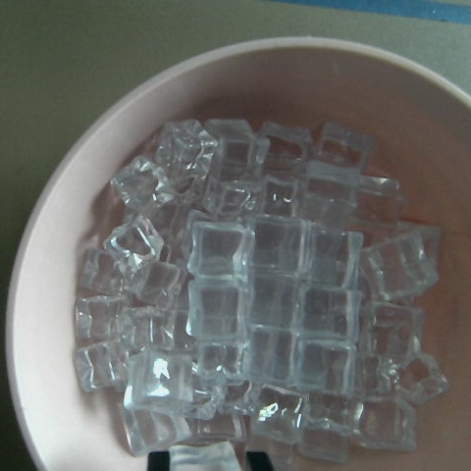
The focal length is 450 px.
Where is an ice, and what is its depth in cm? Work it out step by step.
Position in the image: (151, 431)
Opposite edges: (126, 431), (183, 417)
Size in the image = √((183 - 126)² + (431 - 417)²) = 59 px
Actual size ≈ 2.6 cm
Distance = focal length · actual size / size in the image = 450 · 2.6 / 59 = 19.8 cm
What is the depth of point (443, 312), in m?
0.210
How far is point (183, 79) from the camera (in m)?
0.159
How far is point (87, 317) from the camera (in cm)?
20.4
